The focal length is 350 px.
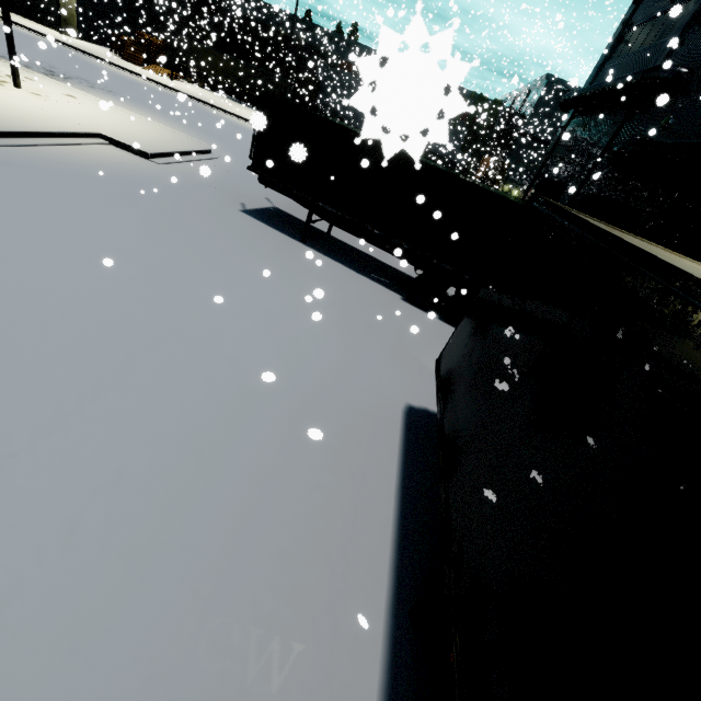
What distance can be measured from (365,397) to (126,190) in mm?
9746

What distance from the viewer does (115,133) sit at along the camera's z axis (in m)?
13.8

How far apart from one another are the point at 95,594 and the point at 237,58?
167ft

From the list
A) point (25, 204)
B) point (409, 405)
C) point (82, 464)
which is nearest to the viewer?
point (82, 464)

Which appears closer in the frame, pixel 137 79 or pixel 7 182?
pixel 7 182

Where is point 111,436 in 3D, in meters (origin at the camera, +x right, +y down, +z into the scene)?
(-2.97, 1.07, 4.34)

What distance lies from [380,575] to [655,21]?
91.2ft

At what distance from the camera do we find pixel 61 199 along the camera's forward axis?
8648mm

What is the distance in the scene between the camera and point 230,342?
6.51 m

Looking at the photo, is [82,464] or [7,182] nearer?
[82,464]

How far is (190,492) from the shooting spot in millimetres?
4113

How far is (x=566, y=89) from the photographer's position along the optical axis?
153ft

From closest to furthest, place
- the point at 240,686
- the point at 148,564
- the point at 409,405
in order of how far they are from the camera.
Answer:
1. the point at 240,686
2. the point at 148,564
3. the point at 409,405

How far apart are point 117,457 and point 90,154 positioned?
1238 centimetres

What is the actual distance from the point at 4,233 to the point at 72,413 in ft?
16.6

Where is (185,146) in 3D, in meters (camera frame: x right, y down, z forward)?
(-7.44, -9.22, 15.82)

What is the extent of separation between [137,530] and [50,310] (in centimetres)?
414

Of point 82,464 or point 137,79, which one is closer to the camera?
point 82,464

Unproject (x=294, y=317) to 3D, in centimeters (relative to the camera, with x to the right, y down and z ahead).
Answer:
(-128, -76, 796)

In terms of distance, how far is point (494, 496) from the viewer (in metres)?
2.86

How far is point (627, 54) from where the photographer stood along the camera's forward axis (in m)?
18.9

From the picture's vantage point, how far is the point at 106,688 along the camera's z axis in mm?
2727

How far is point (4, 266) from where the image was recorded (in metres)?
6.09
